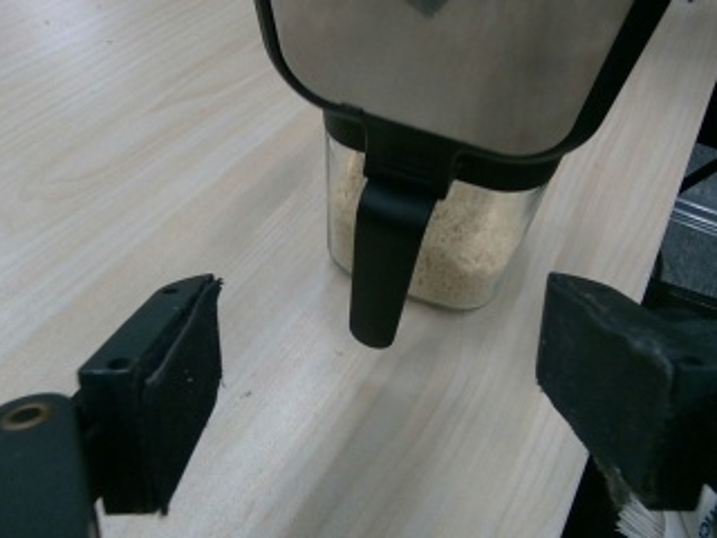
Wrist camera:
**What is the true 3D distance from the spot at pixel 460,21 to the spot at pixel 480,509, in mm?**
136

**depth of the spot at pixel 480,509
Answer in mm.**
151

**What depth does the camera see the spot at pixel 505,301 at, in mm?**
198

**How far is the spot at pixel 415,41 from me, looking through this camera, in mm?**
98

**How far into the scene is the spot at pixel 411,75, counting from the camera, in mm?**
103

